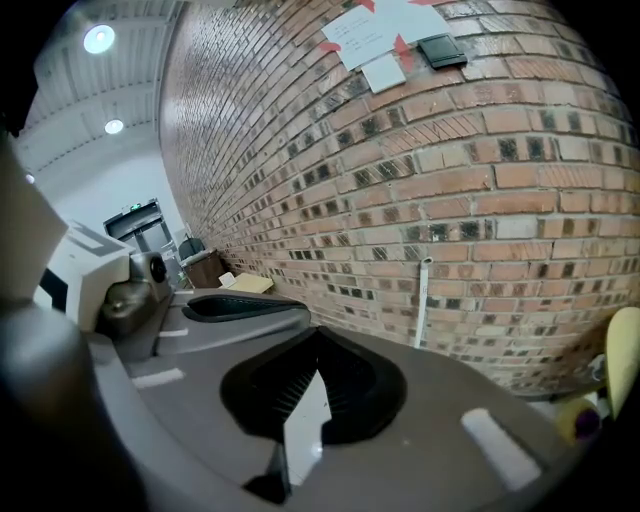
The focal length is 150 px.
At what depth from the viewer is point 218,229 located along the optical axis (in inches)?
54.37

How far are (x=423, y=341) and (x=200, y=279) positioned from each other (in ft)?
6.085

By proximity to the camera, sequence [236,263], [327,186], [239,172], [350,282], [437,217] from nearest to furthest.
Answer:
[437,217]
[327,186]
[350,282]
[239,172]
[236,263]

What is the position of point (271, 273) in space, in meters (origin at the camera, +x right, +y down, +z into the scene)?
(-0.334, 0.139, 1.018)

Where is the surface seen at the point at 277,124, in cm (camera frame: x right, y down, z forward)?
(-15.7, -48.3, 45.2)

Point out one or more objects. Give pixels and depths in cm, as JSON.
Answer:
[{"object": "handle", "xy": [422, 300], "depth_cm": 41.4}]

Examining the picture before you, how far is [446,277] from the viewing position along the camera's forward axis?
1.183 feet

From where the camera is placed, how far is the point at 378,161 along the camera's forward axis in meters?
0.343

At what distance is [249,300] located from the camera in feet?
0.368

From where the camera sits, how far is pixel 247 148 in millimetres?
601

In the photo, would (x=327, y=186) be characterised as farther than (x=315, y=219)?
No

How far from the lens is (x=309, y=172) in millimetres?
482

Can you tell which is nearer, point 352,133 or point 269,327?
point 269,327

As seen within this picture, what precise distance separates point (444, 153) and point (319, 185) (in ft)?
1.213

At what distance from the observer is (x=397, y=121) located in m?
0.267

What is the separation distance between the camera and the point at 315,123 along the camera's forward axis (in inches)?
15.00

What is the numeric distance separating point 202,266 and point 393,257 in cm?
169.8

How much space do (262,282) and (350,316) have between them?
2.261 ft
